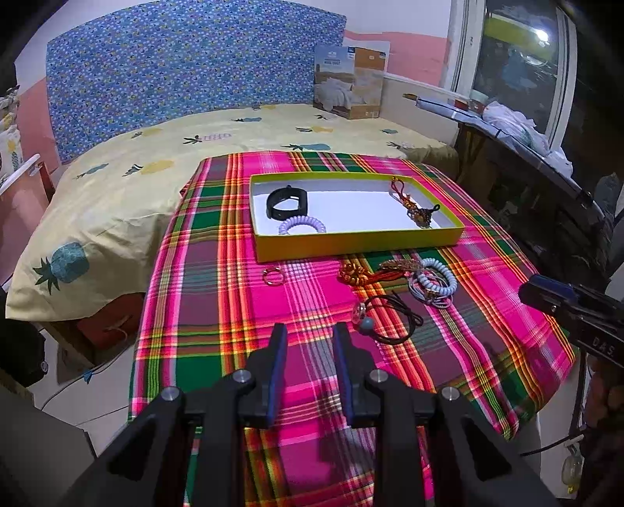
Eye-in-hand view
- From where this photo was taken, how far away is the yellow pineapple sheet seen at (128,176), in inches?
- 21.0 in
- From where this photo was taken, how far away is the red-gold tassel seen at (366,273), in inches?
- 9.4 in
- From where this photo was taken, how far away is the spot at pixel (171,378), in inches?
- 5.6 in
- From where this photo was taken, how far away is the yellow-green tray seen at (351,244), in inches?
- 9.8 in
- From where this photo was taken, how far away is the cardboard box seen at (351,87), in inches?
- 45.0 in
- From where this photo was taken, how far away is the red-corded bead tassel seen at (415,205), in inches?
- 13.7 in
